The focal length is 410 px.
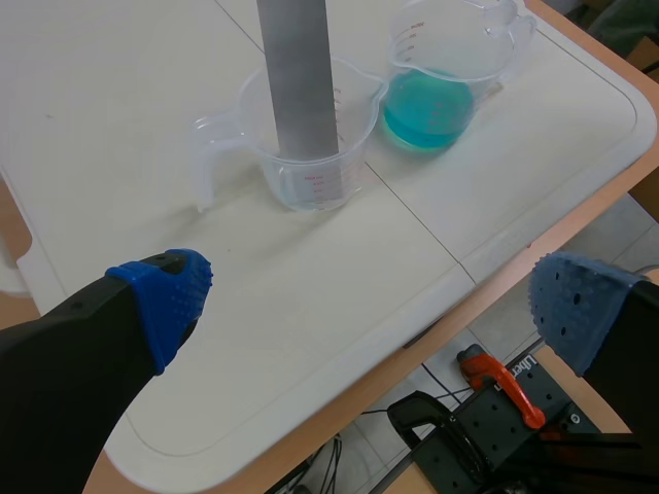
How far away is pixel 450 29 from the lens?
1.113 feet

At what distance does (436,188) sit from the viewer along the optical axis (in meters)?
0.338

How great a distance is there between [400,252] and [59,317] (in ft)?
0.867

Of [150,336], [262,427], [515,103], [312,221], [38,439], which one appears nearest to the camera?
[38,439]

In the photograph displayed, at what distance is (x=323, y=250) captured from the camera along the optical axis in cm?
31.2

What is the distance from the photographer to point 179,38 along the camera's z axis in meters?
0.389

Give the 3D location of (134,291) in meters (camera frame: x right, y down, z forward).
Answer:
(-0.041, 0.008, 0.083)

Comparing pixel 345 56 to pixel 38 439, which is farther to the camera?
pixel 345 56

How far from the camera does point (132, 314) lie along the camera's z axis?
0.083 m

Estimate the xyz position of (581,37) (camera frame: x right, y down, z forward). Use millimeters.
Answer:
(400, -350, 645)

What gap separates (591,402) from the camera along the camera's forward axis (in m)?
0.477

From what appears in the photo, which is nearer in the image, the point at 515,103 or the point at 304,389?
the point at 304,389

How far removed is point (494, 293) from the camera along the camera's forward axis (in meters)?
0.531

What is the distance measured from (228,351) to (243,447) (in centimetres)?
6.3

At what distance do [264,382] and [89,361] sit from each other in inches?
8.33

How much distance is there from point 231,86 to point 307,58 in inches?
5.59

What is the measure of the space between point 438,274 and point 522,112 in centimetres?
18.7

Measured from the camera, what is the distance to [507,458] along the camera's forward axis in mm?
445

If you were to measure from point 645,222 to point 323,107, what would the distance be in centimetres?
164.3

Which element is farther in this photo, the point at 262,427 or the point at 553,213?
the point at 553,213

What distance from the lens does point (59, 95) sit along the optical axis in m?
0.356

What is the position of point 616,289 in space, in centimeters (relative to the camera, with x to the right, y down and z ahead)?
(5.6, 0.7, 8.0)

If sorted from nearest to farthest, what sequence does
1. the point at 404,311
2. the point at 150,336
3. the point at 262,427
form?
the point at 150,336, the point at 262,427, the point at 404,311
